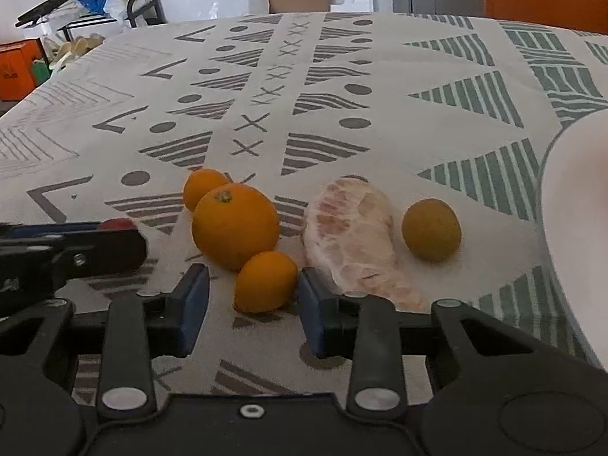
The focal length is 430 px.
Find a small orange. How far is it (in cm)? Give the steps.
Pixel: (266, 281)
Edge pixels: (262, 314), (269, 251)
Span in pixels = sqrt((269 - 262)**2 + (314 - 251)**2) = 63 px
True span ~ 2.6 cm
Depth = focal length * true span / span in pixels = 430 * 2.6 / 63 = 17.7 cm
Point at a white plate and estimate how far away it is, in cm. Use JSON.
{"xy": [586, 206], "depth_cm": 15.3}
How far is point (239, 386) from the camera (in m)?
0.15
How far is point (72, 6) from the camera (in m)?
1.75
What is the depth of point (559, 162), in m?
0.16
